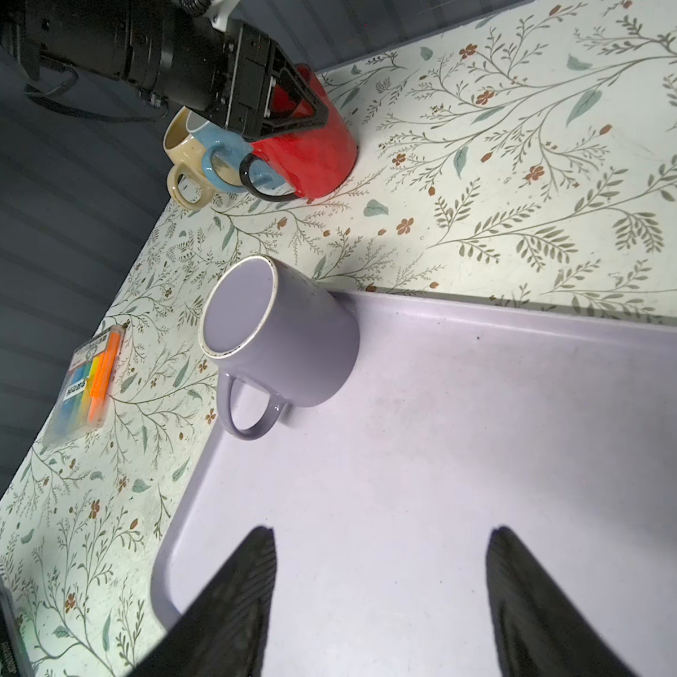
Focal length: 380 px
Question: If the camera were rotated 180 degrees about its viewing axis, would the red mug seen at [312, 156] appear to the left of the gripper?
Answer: no

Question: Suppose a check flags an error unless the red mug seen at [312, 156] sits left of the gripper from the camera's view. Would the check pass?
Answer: yes

